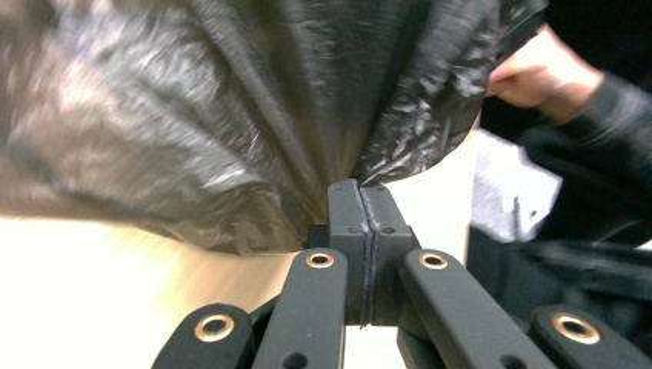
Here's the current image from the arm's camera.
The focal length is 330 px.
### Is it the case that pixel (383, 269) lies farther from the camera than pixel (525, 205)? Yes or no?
no

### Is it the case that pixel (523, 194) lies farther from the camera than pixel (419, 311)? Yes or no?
yes

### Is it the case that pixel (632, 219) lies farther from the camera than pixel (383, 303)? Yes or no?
yes

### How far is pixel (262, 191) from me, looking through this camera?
153 mm

